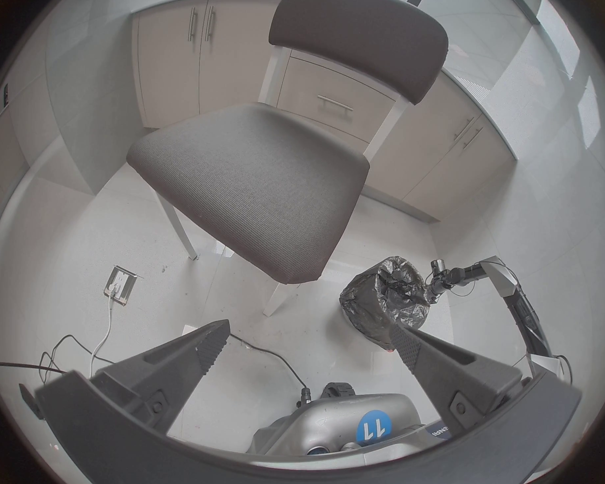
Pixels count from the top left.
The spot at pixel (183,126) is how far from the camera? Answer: around 22.4 centimetres
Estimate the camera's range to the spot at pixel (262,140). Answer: around 26.4 centimetres
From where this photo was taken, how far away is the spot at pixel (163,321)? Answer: around 42.7 centimetres
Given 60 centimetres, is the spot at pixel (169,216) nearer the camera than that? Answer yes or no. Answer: yes
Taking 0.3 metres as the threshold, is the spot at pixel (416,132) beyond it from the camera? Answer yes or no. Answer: yes
